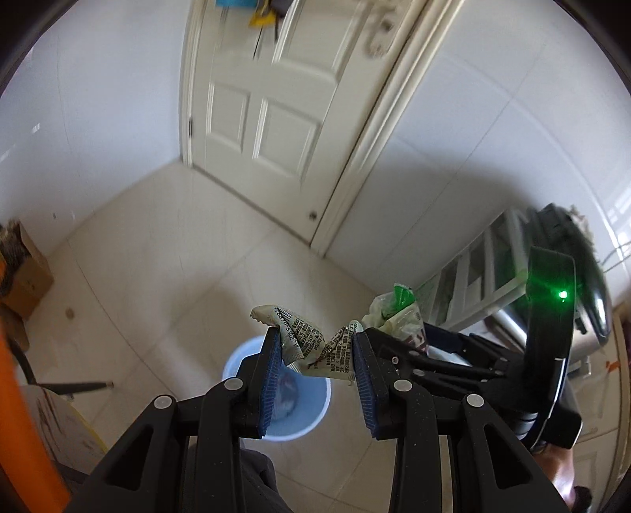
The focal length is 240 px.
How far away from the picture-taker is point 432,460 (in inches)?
1.51

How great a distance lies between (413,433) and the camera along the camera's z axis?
0.047m

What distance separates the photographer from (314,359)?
11.6cm
